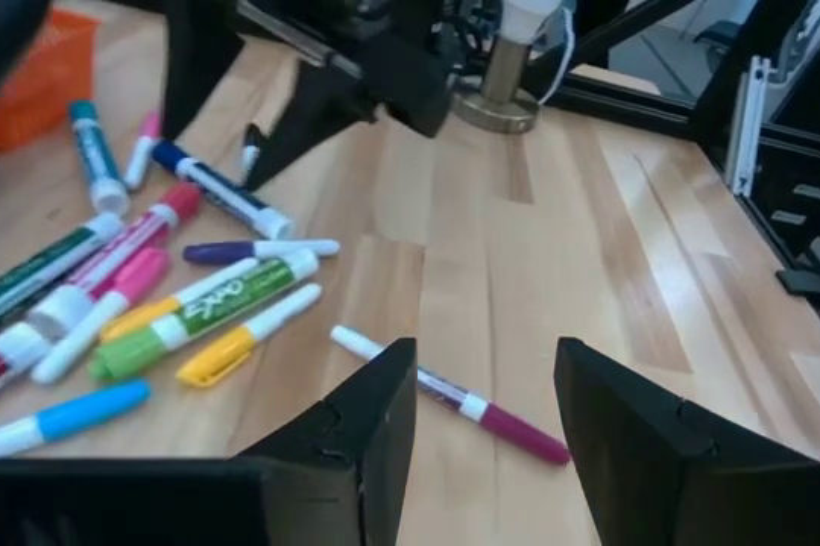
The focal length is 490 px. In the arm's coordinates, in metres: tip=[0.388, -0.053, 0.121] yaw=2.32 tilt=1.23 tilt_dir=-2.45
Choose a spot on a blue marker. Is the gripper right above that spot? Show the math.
Blue marker: pixel (99, 407)
Going straight down, the gripper lands: below the picture
Error right in the picture ≈ -0.136 m
Error up in the picture ≈ 0.047 m
Picture right, in the arm's axes = (cos(yaw), sin(yaw)) = (cos(2.32), sin(2.32)) = (-0.681, 0.732)
Picture up, in the arm's axes = (-sin(yaw), cos(yaw)) = (-0.732, -0.681)
Move = error right · picture right + error up · picture up = -0.136 · (-0.681, 0.732) + 0.047 · (-0.732, -0.681) = (0.058, -0.132) m
New position = tip + move = (0.388, -0.053) + (0.058, -0.132) = (0.446, -0.185) m
Length of the move = √(0.058² + (-0.132)²) = 0.144 m
Lined up (within 0.02 m)? 0.144 ≥ 0.02, so no
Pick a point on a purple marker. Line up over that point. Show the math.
Purple marker: pixel (214, 252)
Going straight down, the gripper lands: below the picture
Error right in the picture ≈ -0.126 m
Error up in the picture ≈ 0.151 m
Picture right, in the arm's axes = (cos(yaw), sin(yaw)) = (cos(2.32), sin(2.32)) = (-0.681, 0.732)
Picture up, in the arm's axes = (-sin(yaw), cos(yaw)) = (-0.732, -0.681)
Move = error right · picture right + error up · picture up = -0.126 · (-0.681, 0.732) + 0.151 · (-0.732, -0.681) = (-0.025, -0.195) m
New position = tip + move = (0.388, -0.053) + (-0.025, -0.195) = (0.363, -0.248) m
Length of the move = √((-0.025)² + (-0.195)²) = 0.197 m
Lined up before the move (within 0.02 m)? 0.197 ≥ 0.02, so no
